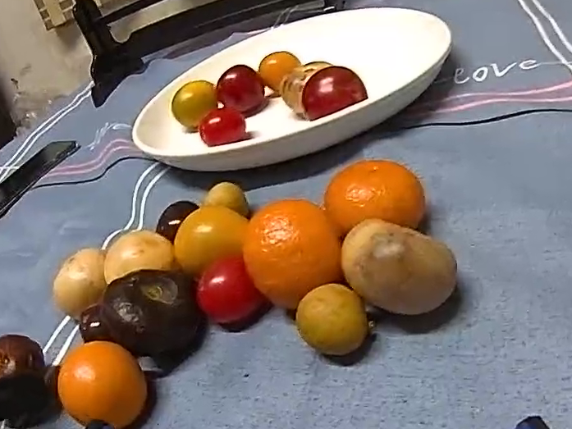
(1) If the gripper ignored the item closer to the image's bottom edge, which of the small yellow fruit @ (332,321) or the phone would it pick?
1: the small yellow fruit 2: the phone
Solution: 2
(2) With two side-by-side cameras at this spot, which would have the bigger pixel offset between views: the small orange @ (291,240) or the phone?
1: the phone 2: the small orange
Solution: 2
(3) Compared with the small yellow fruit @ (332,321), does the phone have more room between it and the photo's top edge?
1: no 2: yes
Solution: 1
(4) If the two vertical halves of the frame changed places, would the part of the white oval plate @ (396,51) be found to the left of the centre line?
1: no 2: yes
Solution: 2
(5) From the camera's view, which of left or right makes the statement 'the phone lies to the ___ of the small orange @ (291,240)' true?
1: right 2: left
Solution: 2
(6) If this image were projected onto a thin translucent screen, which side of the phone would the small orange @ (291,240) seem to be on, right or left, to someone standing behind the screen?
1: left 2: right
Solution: 1
